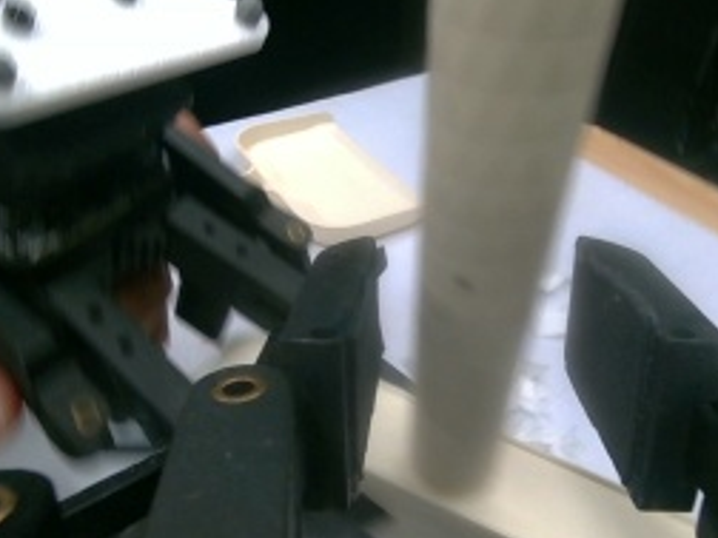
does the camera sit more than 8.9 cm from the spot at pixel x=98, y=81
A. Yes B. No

A. Yes

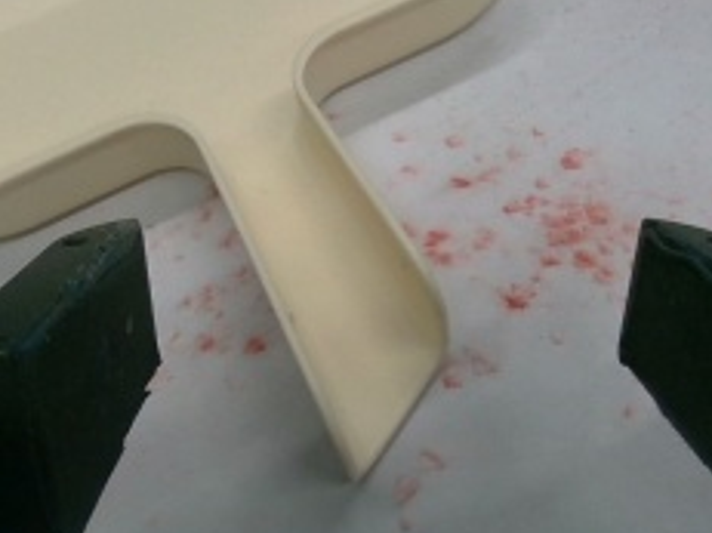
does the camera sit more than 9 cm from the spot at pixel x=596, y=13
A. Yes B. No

A. Yes

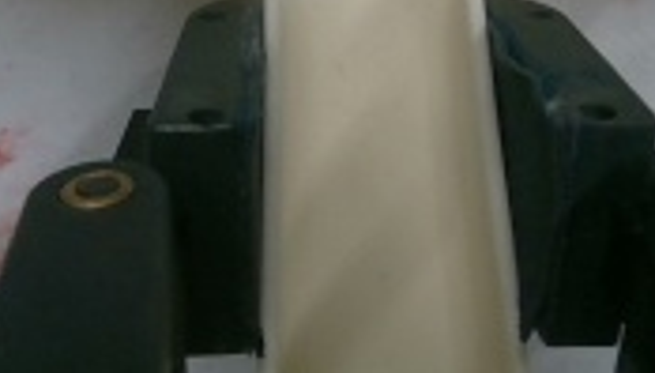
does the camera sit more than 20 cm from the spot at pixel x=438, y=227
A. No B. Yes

A. No

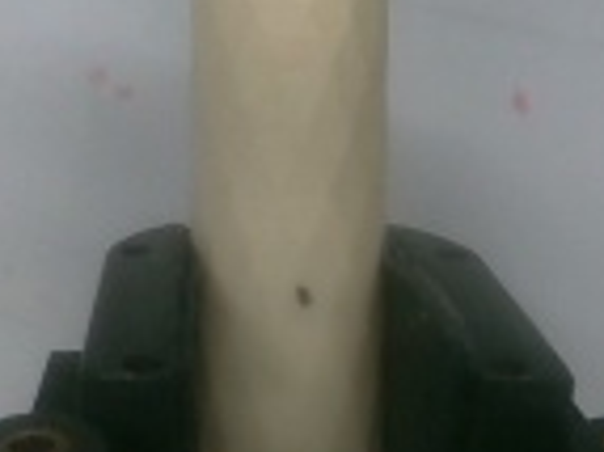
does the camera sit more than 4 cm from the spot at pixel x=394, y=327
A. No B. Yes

B. Yes

